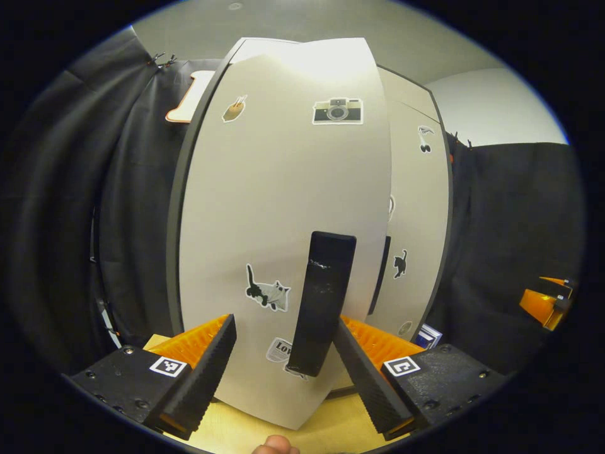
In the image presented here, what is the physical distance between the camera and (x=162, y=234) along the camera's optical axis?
537 mm

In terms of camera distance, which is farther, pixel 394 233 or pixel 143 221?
pixel 143 221

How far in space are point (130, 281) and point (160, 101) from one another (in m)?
0.754

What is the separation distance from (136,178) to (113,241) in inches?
9.83

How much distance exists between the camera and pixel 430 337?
16.07 inches

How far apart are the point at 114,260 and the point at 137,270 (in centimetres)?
9.8

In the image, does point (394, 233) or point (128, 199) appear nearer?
point (394, 233)

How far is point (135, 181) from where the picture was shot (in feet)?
1.550

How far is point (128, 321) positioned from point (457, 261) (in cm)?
153.7

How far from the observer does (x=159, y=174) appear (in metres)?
0.512

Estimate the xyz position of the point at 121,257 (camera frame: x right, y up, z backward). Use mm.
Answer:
(-591, -114, -455)

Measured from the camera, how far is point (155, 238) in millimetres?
528

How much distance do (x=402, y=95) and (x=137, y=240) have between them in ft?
2.895

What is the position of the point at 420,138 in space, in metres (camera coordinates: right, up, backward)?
(0.243, 0.201, -0.319)

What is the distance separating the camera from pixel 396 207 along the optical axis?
0.305 metres

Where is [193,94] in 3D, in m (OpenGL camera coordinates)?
(-0.379, 0.550, -0.498)

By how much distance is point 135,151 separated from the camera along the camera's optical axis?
1.482ft

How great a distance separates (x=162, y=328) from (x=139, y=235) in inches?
16.88

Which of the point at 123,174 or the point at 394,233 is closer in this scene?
the point at 394,233

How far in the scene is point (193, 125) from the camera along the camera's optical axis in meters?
0.213

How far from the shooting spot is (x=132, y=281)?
1.609ft
